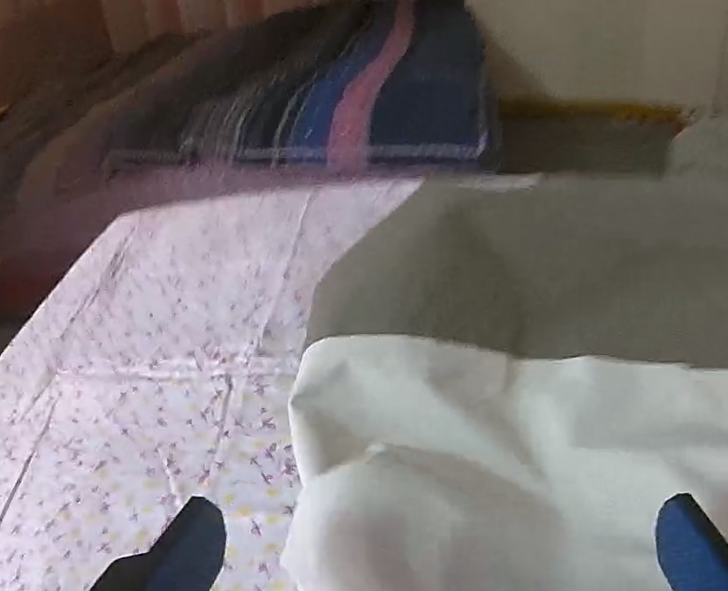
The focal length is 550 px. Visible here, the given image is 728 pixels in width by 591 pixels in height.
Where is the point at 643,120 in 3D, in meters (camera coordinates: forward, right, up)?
(2.257, 1.288, 0.866)

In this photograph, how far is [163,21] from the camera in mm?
2849

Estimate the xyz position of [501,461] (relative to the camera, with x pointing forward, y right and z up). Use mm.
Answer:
(162, 43, -52)

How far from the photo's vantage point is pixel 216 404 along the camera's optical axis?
0.240 m

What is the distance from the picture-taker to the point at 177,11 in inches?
110.43

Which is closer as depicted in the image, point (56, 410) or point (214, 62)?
point (56, 410)

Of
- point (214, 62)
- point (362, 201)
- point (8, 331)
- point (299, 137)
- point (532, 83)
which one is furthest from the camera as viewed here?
point (532, 83)

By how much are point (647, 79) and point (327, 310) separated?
2.536 m

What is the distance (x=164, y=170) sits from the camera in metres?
1.204

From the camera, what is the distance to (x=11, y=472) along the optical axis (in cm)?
22.7

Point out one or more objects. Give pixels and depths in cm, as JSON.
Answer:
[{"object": "floral bedsheet", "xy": [127, 335], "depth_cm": 29.5}]

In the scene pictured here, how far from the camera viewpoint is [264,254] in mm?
332

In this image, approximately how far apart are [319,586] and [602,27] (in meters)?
2.513

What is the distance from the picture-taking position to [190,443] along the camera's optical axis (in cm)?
22.4

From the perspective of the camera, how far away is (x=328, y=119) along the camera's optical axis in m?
1.147

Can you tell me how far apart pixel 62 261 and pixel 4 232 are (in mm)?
225

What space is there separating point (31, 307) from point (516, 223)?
1769 mm

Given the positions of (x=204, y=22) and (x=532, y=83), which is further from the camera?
(x=204, y=22)
